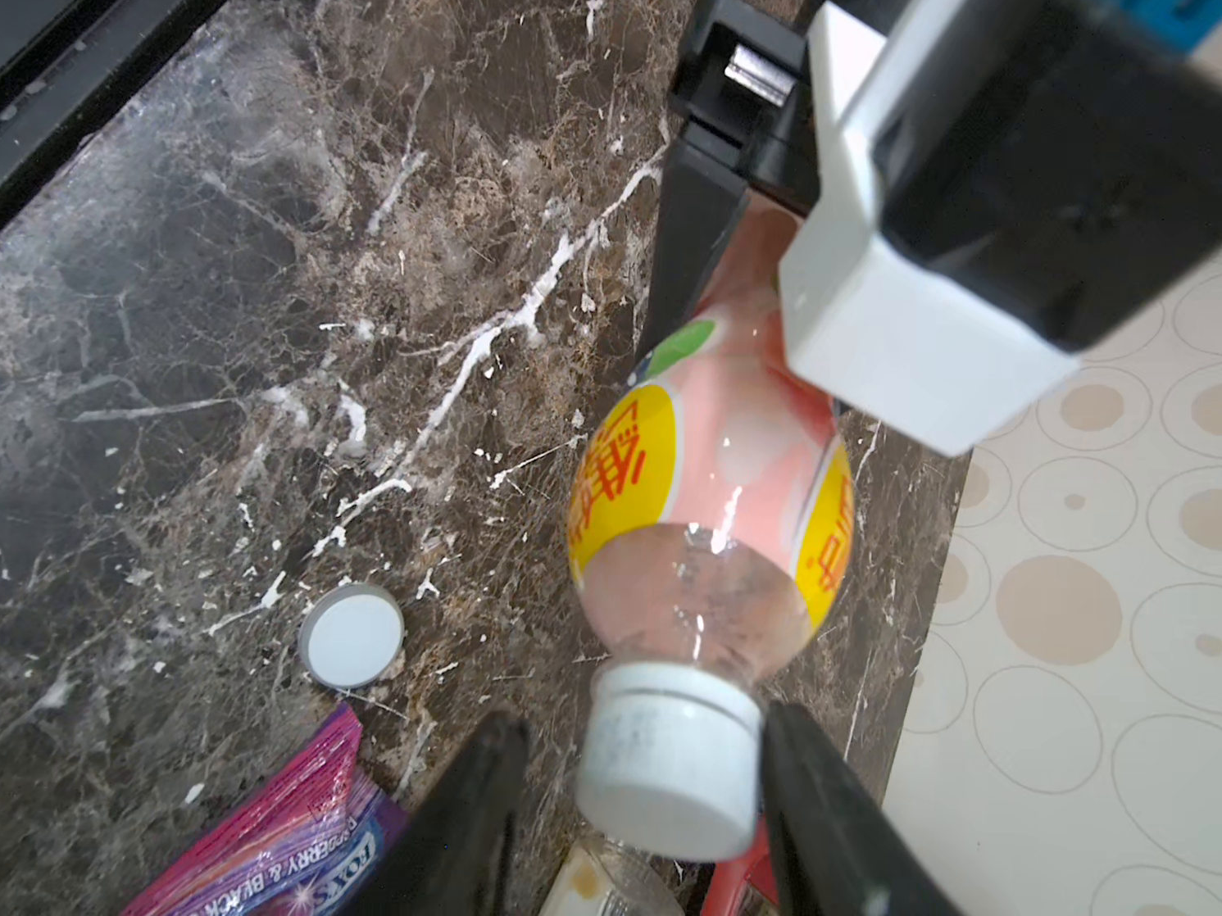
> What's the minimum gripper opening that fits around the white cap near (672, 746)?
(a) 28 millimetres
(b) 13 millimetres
a
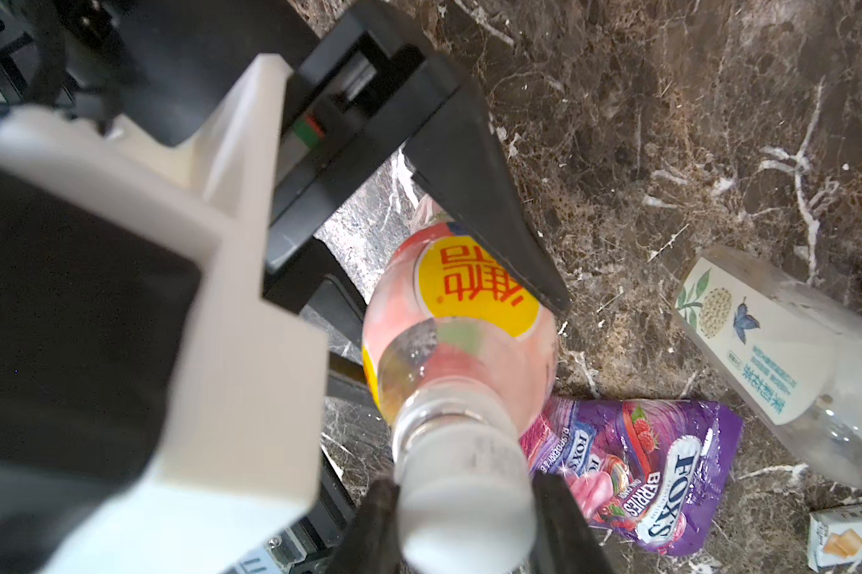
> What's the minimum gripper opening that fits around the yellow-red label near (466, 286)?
21 millimetres
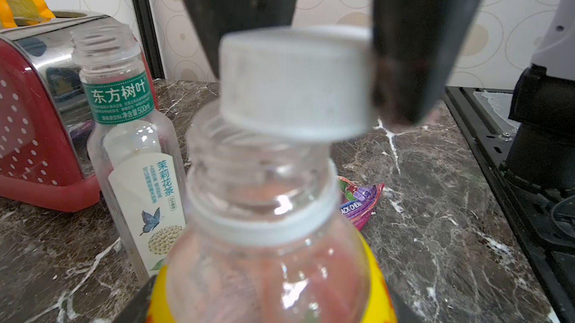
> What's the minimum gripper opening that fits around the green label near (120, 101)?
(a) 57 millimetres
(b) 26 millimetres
b
